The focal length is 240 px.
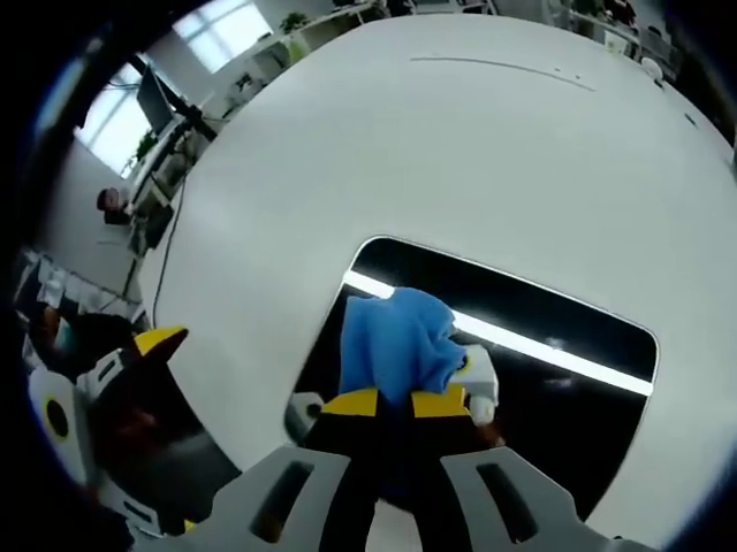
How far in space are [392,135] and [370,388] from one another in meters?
0.221

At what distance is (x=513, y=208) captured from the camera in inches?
5.89

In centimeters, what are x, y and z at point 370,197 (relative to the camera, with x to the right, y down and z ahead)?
(-0.8, -6.7, 19.0)

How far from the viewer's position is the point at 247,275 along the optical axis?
0.677 feet

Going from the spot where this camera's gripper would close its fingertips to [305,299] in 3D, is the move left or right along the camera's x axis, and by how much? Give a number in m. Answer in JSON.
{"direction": "left", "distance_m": 0.067}

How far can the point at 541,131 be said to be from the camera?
164 millimetres

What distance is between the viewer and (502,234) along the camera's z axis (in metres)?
0.147

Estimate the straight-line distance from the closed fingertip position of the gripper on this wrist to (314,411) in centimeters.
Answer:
6.4

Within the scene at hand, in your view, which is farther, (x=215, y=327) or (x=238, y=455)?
(x=215, y=327)

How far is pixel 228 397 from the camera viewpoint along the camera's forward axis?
17.1 cm

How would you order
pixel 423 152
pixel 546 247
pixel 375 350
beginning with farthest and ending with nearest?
pixel 423 152 → pixel 546 247 → pixel 375 350

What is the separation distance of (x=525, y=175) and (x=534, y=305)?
106 millimetres

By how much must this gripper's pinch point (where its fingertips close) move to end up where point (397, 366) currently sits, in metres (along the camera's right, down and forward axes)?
(-0.003, -0.017, -0.023)

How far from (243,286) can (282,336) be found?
0.072 meters

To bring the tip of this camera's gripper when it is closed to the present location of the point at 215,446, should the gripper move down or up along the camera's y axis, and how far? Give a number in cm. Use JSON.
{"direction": "down", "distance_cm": 11.2}

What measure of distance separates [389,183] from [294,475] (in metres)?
0.196

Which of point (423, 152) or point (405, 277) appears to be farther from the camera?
point (423, 152)

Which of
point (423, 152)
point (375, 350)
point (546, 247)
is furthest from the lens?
point (423, 152)

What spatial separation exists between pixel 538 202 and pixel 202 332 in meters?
0.333

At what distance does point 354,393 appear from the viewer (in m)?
0.099

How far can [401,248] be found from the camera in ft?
0.520

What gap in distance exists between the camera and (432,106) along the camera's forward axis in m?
0.213

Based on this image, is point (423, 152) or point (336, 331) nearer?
point (336, 331)

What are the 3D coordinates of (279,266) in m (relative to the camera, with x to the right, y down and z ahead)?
(-0.086, -0.012, 0.196)

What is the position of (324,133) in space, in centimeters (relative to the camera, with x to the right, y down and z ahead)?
(-6.7, -17.5, 24.8)

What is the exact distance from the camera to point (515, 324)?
12.2cm

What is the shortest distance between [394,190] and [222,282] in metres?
0.193
